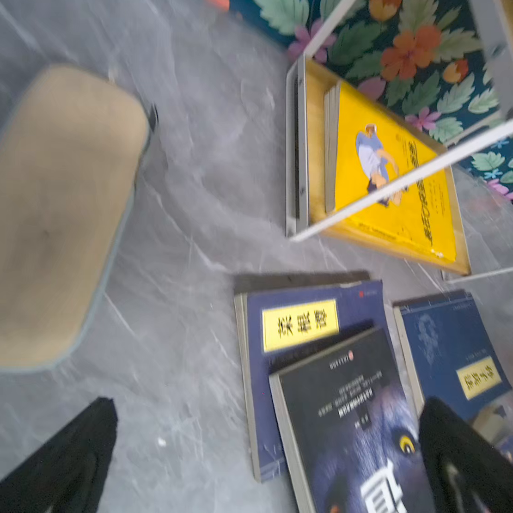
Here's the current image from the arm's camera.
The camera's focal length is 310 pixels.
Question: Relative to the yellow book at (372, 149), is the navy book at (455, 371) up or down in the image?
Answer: Down

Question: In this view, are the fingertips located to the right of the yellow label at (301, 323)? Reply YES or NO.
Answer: NO

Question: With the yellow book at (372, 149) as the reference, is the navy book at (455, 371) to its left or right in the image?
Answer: Right

